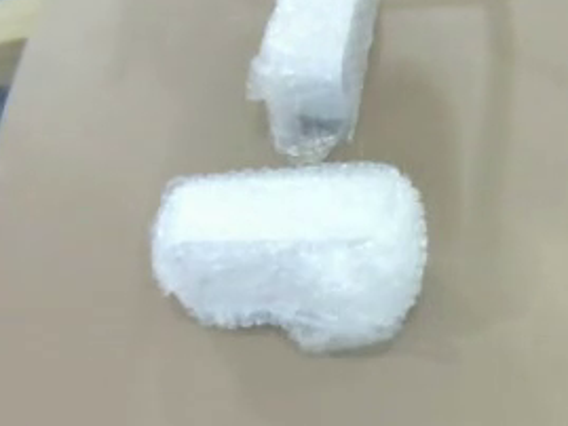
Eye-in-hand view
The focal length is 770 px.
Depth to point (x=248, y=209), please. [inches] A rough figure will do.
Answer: 17 in.
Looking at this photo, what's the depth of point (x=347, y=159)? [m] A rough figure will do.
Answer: 0.53 m.
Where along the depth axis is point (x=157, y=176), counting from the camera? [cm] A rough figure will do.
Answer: 55 cm.
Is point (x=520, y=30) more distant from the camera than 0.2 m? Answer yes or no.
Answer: Yes.
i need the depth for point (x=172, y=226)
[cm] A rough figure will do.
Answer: 43 cm.
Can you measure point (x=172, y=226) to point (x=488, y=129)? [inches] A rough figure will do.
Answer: 9 in.
